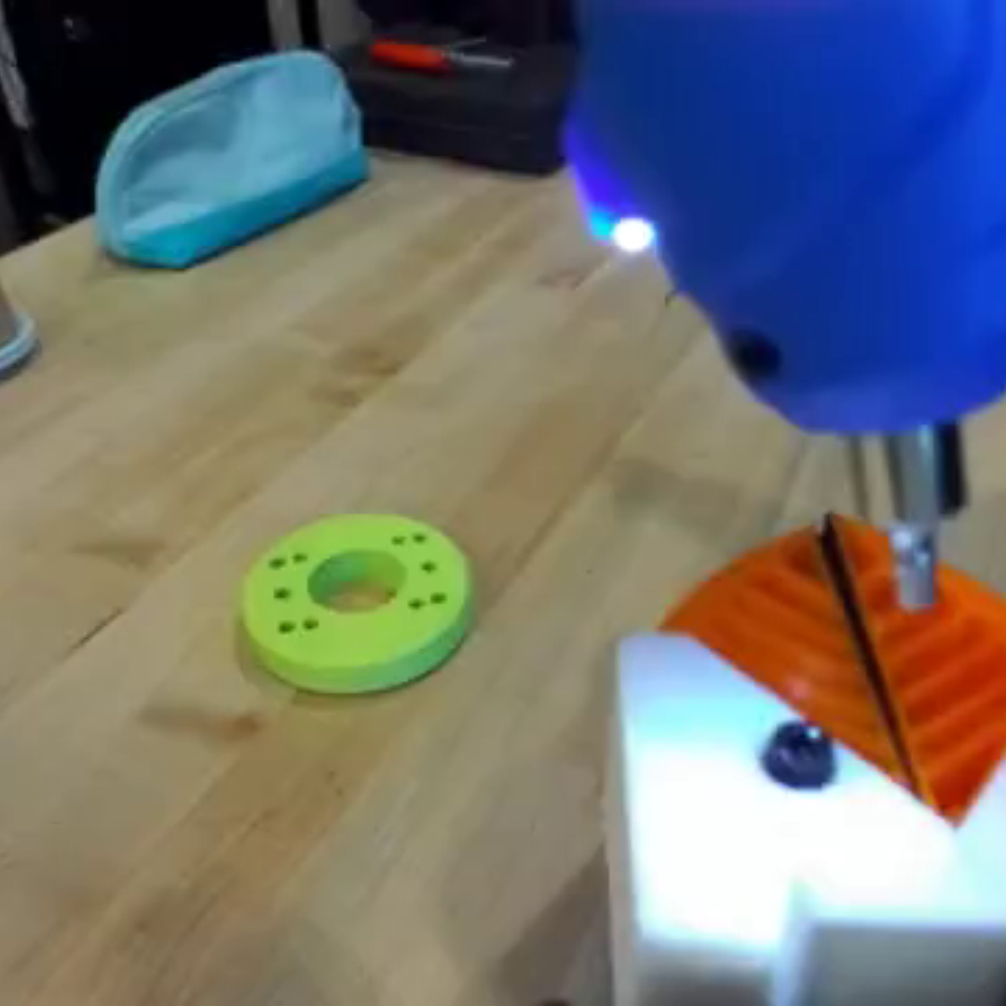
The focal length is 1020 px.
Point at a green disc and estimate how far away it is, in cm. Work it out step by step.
Position in the image: (356, 591)
Endpoints: (241, 603), (470, 603)
Apparent size = 470 - 241 = 229 px
Physical size ~ 8.7 cm
Depth = focal length * physical size / apparent size = 1020 * 8.7 / 229 = 38.8 cm
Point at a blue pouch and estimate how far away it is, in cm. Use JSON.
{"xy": [236, 152], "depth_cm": 68.3}
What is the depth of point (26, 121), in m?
2.484
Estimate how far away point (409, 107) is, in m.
0.808
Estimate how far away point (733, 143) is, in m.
0.079
